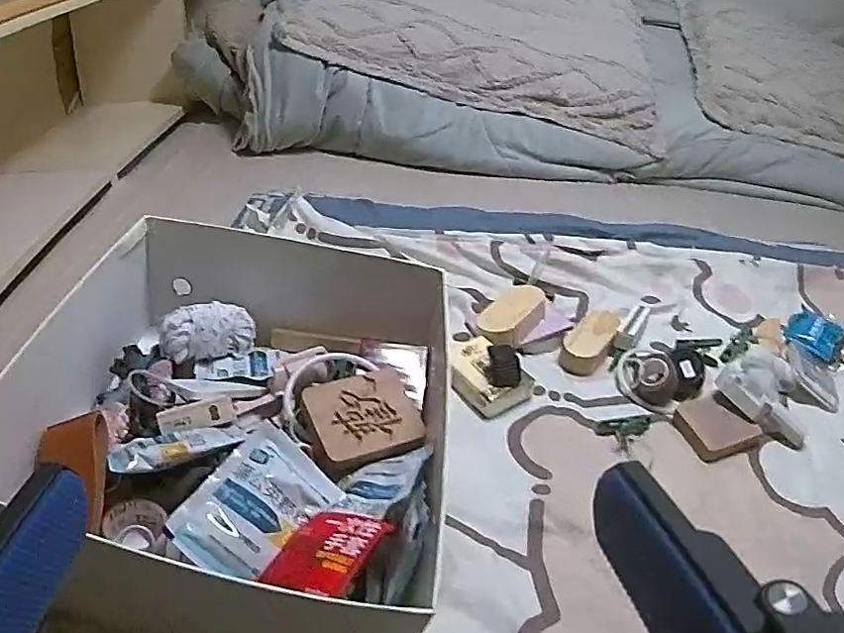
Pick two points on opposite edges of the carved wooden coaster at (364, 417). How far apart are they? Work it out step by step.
Physical size ≈ 7.4 cm
Edge pixels: (314, 433), (412, 404)
Apparent size = sqrt((412 - 314)^2 + (433 - 404)^2) = 102 px
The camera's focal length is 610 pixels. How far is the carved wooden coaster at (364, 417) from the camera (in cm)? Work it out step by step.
Distance = focal length * physical size / apparent size = 610 * 7.4 / 102 = 44.3 cm
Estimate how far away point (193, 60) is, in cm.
99.6
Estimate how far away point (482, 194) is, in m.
0.88
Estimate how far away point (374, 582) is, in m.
0.31
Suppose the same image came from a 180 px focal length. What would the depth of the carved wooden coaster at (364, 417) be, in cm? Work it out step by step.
Distance = focal length * physical size / apparent size = 180 * 7.4 / 102 = 13.1 cm
